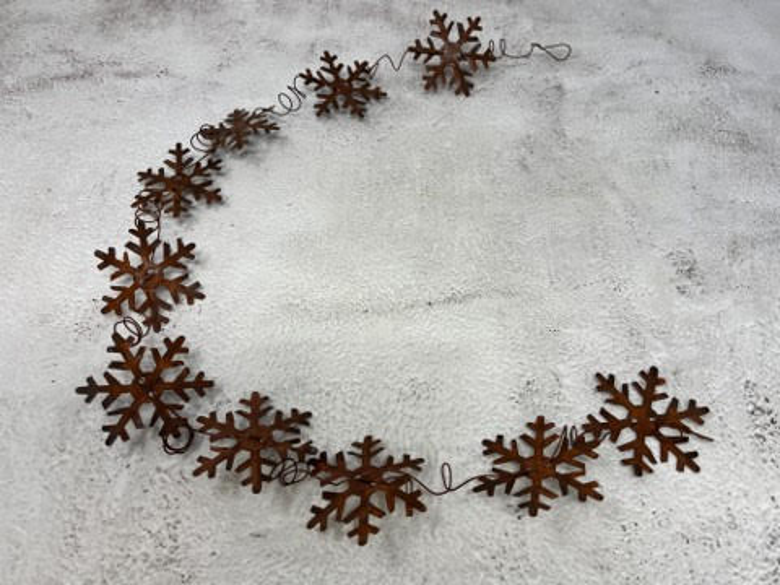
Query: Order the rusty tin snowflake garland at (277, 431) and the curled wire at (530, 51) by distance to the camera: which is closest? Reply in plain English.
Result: Looking at the rusty tin snowflake garland at (277, 431) and the curled wire at (530, 51), the camera sits closer to the rusty tin snowflake garland.
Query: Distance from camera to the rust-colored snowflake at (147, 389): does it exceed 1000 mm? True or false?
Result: false
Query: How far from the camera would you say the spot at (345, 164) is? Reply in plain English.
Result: The spot at (345, 164) has a depth from the camera of 89.9 cm.
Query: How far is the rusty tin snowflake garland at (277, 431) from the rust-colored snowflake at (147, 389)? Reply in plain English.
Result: The rust-colored snowflake at (147, 389) lies at a distance from the rusty tin snowflake garland at (277, 431) of about 9.2 cm.
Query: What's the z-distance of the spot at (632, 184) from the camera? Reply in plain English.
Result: The camera sees the spot at (632, 184) at a depth of 88.0 cm.
